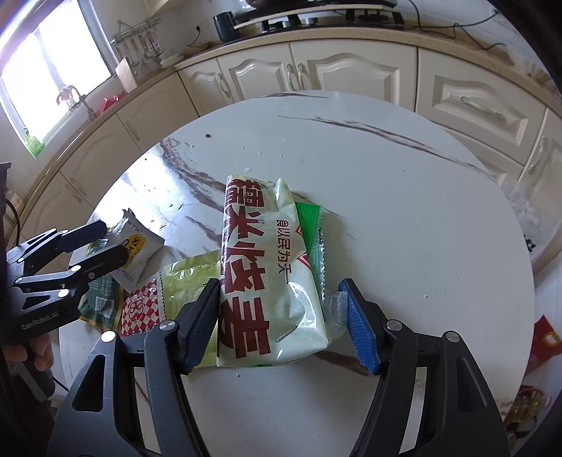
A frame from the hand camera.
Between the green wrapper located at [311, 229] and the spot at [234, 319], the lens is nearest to the spot at [234, 319].
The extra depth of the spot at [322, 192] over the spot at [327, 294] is 1.9 in.
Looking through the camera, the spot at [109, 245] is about 5.8 in away.
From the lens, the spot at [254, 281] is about 4.2 in away.
